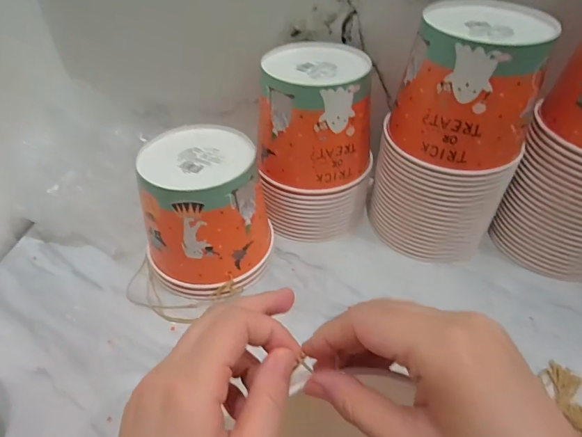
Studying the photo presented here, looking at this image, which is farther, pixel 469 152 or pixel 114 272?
pixel 114 272

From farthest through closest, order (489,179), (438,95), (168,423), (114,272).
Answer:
(114,272) → (489,179) → (438,95) → (168,423)

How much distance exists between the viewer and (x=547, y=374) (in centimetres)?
41.5

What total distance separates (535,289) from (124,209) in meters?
0.53

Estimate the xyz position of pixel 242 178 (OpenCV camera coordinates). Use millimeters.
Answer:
(-51, -42, 419)

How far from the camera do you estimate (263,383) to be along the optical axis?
0.633 ft

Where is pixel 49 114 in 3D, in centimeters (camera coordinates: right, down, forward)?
(-36.5, -15.8, 60.0)

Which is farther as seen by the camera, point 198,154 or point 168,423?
point 198,154

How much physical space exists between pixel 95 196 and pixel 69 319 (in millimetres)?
154

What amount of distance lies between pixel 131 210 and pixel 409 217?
1.204 ft

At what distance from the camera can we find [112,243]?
20.96 inches

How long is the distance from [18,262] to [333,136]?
437 millimetres

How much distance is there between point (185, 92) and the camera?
2.020 feet

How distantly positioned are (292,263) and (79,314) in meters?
0.27

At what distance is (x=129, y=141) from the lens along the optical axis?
0.52 m

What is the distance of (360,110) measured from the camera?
458 mm

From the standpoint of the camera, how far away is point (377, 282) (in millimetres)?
529

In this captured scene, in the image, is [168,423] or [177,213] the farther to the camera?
[177,213]

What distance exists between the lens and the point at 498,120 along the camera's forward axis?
0.40 m

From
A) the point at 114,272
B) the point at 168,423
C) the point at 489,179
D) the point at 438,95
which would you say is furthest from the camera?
the point at 114,272

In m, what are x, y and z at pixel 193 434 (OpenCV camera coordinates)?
(-0.041, 0.090, 0.164)

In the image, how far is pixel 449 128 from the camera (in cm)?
41.5
